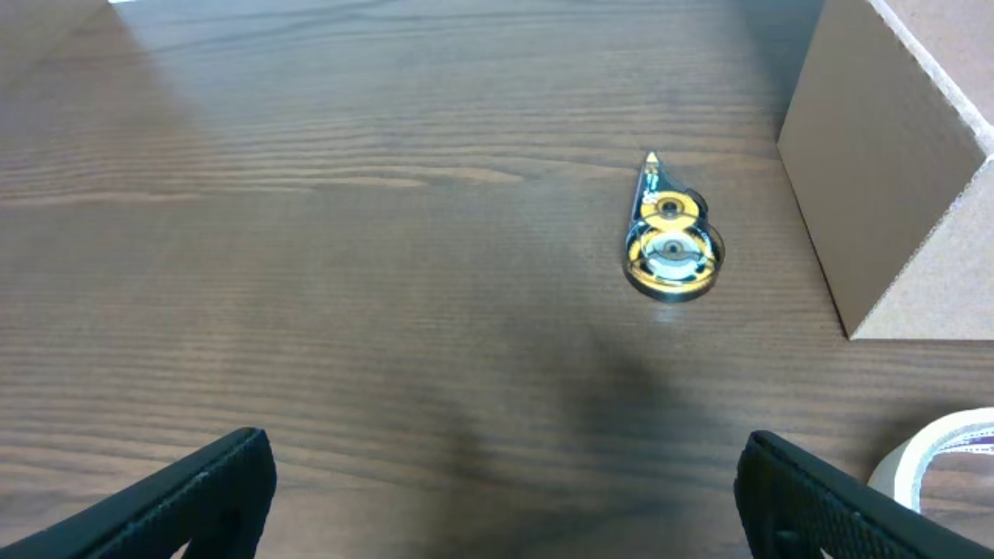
1. What is the forward (approach-axis) distance from the jaw tips to the tape roll at (957, 434)? Tell me briefly.
The tape roll at (957, 434): 5.8 centimetres.
2. left or right of the gripper, the tape roll at (957, 434)? Tell me briefly.
It's right for the tape roll at (957, 434).
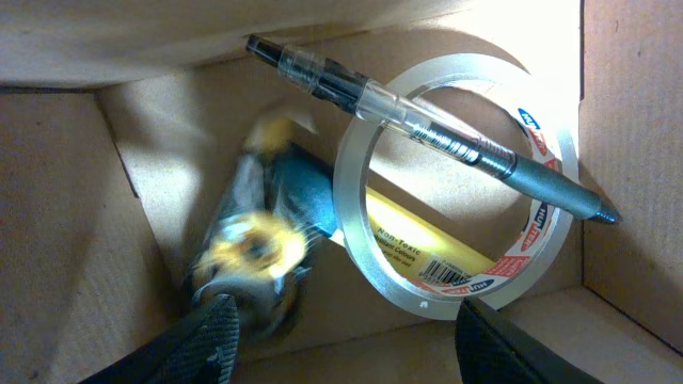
3. What is the forward (approach-axis) distance from the jaw tips to the tape roll? Tell me briefly.
The tape roll: 5.3 centimetres.
4. left or right of the gripper, the tape roll? Tell me briefly.
It's right for the tape roll.
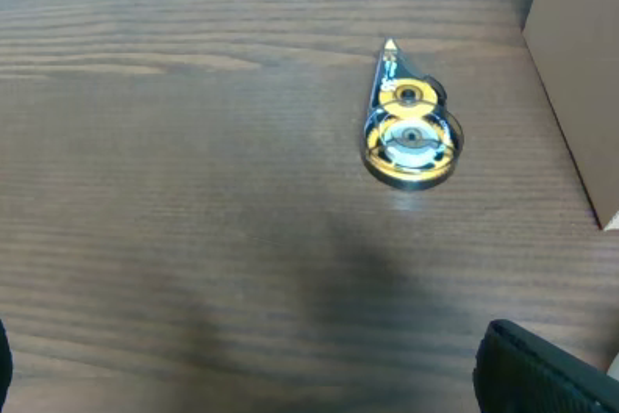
5. What is the forward (approach-axis) distance from the jaw tips to the black correction-tape dispenser? Tell me briefly.
The black correction-tape dispenser: 15.6 centimetres.
6. left or right of the gripper, the black correction-tape dispenser? Tell me briefly.
It's right for the black correction-tape dispenser.
